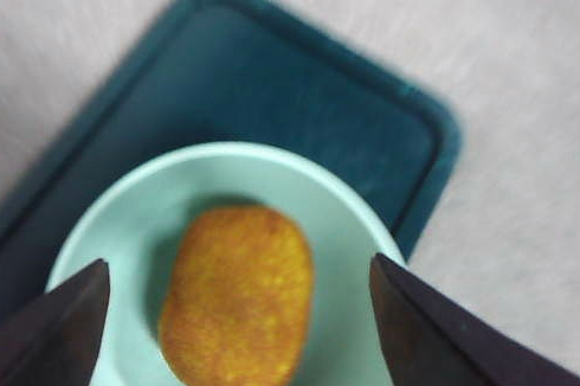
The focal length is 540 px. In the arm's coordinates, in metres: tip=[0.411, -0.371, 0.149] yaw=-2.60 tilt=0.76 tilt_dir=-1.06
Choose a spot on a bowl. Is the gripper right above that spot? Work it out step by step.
Bowl: at (131, 227)
Spot straight below the gripper: (239, 305)
Offset right in the picture ≈ -0.042 m
Offset up in the picture ≈ 0.032 m
Picture right, in the arm's axes = (cos(yaw), sin(yaw)) = (cos(-2.60), sin(-2.60)) = (-0.857, -0.516)
Picture up, in the arm's axes = (-sin(yaw), cos(yaw)) = (0.516, -0.857)
Move = offset right * picture right + offset up * picture up = -0.042 * (-0.857, -0.516) + 0.032 * (0.516, -0.857) = (0.053, -0.006) m
New position = tip + move = (0.411, -0.371) + (0.053, -0.006) = (0.464, -0.377) m
Distance to move = sqrt(0.053^2 + (-0.006)^2) = 0.053 m
Lined up (within 0.02 m)? 0.053 >= 0.02, so no
